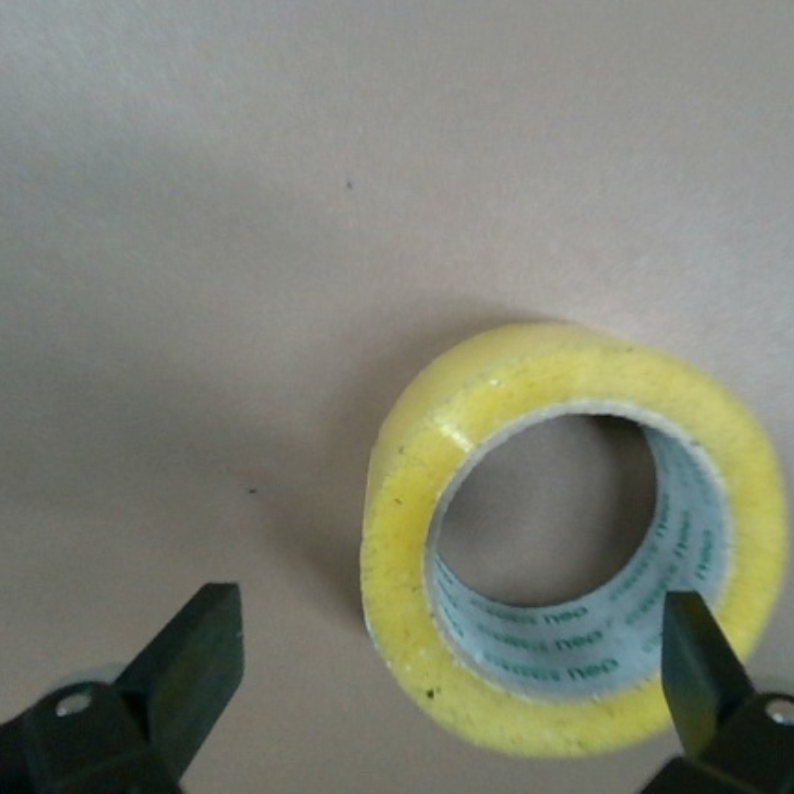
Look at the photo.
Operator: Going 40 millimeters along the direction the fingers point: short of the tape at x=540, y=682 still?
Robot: no
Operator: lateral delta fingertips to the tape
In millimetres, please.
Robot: 21 millimeters to the right
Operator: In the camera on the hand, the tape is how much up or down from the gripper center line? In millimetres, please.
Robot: 23 millimeters down
